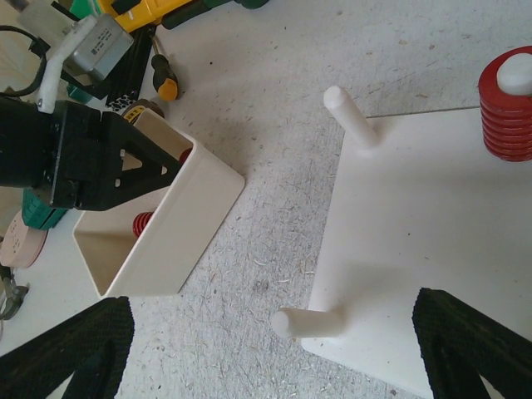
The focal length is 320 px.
nearest fingertip candidate the white base plate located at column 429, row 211 vs the red spring located at column 139, row 219: white base plate
